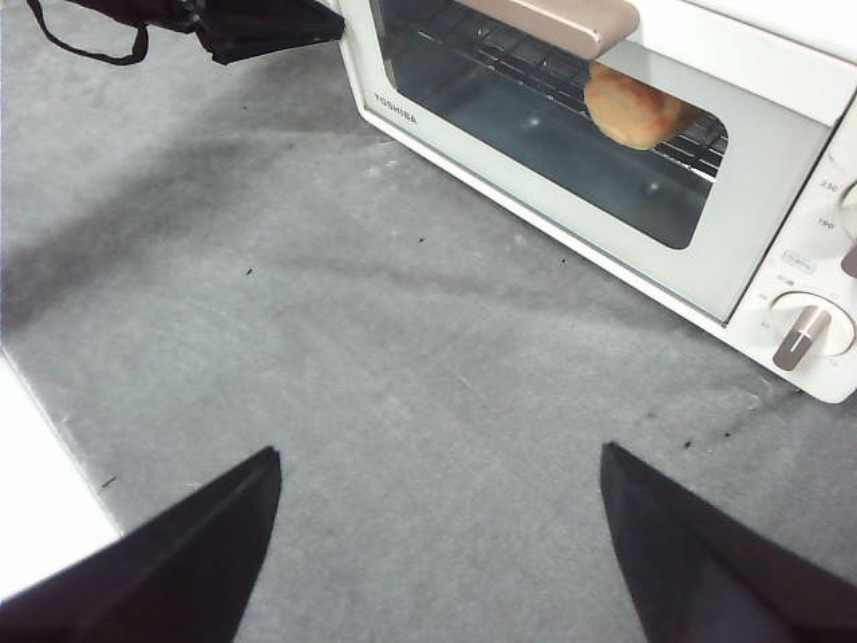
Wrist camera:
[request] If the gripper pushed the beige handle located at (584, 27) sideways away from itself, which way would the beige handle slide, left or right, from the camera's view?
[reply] right
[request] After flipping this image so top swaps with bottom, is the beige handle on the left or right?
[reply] right
